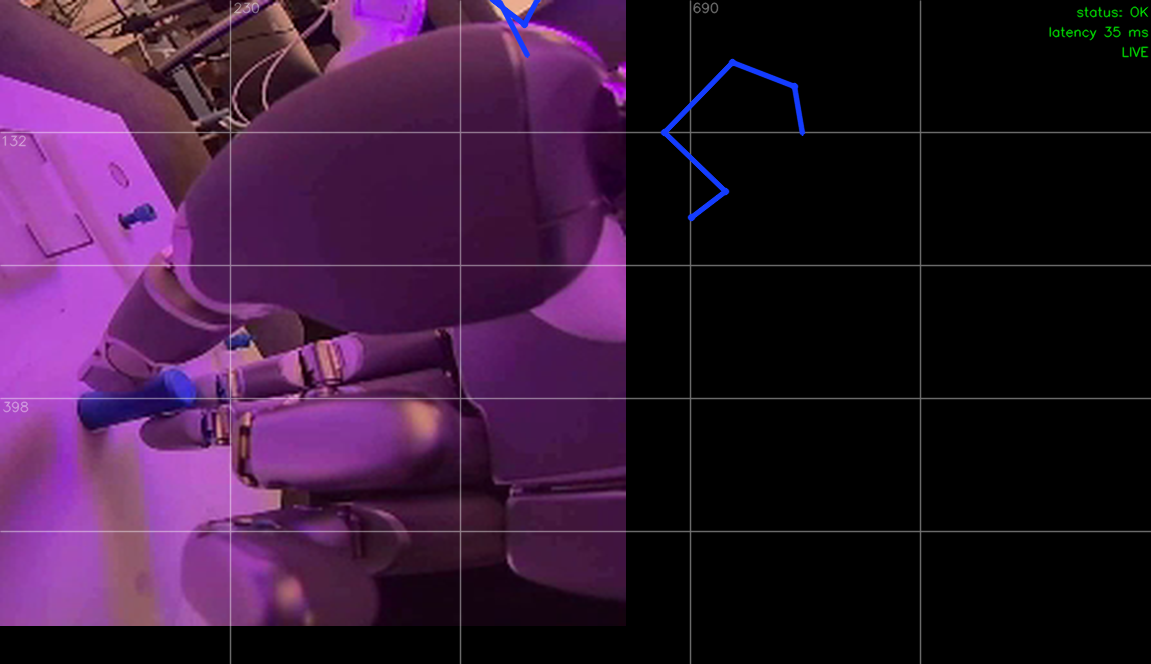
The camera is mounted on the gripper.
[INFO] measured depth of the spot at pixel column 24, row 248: 121 millimetres
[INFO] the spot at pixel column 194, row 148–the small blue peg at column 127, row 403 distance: 576 millimetres
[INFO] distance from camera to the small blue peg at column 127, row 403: 122 millimetres
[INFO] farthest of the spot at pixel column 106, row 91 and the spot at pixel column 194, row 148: the spot at pixel column 194, row 148
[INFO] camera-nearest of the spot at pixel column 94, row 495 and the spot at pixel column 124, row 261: the spot at pixel column 94, row 495
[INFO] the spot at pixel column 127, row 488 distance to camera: 140 millimetres
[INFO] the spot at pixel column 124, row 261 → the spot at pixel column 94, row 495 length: 150 millimetres
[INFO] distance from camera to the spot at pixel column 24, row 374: 116 millimetres
